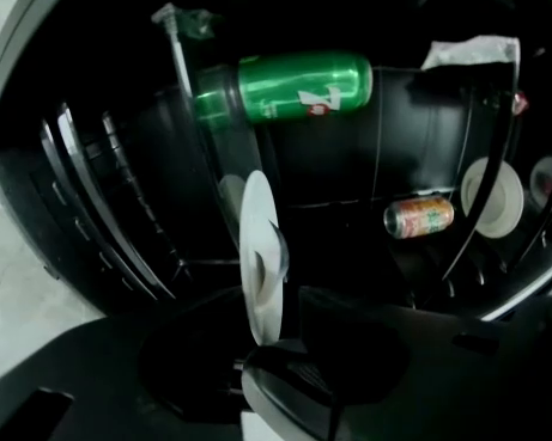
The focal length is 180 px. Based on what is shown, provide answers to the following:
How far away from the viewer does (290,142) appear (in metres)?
0.288

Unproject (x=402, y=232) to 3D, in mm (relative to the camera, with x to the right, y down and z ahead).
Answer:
(198, 22, 251)

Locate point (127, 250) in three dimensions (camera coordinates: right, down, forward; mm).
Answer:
(-135, 30, 137)

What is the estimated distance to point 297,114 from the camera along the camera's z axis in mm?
137

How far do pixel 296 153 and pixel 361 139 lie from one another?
114 mm

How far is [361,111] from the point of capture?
23.9cm

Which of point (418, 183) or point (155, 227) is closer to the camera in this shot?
point (155, 227)

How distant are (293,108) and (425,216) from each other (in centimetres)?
26.2

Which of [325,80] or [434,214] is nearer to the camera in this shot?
[325,80]

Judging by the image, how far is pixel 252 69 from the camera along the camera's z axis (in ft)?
0.366

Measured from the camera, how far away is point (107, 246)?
15.5 cm

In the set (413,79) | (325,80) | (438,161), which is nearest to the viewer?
(325,80)

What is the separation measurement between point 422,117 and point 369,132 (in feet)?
0.341

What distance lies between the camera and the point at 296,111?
0.134 metres

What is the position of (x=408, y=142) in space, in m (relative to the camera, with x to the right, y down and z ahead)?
(0.239, -0.134, 0.263)

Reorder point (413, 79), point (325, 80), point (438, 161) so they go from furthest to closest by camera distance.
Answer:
1. point (438, 161)
2. point (413, 79)
3. point (325, 80)

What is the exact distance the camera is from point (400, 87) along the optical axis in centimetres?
20.4

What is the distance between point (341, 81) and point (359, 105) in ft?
0.098

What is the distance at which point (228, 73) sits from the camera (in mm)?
110

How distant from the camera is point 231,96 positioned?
0.121 meters

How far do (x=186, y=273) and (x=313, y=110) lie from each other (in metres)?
0.338

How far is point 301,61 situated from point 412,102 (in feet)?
0.792

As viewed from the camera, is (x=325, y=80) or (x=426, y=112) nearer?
(x=325, y=80)
